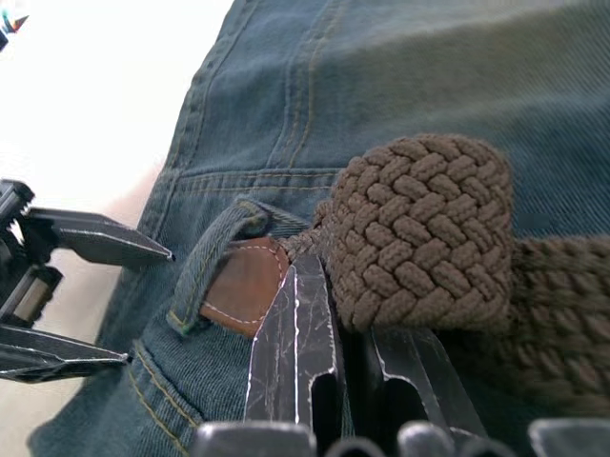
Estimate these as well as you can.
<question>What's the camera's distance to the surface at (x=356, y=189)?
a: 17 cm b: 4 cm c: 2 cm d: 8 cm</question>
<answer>d</answer>
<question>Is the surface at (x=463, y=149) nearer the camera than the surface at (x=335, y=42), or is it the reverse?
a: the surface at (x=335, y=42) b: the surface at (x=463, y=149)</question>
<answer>b</answer>
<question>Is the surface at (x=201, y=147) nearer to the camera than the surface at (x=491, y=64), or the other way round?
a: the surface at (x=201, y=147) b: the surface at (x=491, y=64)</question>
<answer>b</answer>
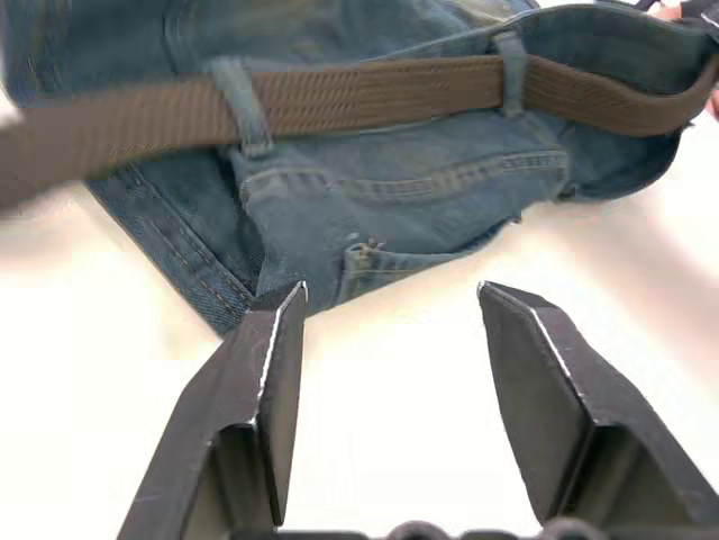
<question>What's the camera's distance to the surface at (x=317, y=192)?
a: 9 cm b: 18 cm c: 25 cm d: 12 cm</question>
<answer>b</answer>
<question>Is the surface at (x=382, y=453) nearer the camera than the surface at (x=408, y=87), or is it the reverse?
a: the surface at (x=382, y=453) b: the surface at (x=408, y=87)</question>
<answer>a</answer>
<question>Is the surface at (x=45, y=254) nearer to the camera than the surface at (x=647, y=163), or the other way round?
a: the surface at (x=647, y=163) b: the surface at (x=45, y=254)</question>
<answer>b</answer>
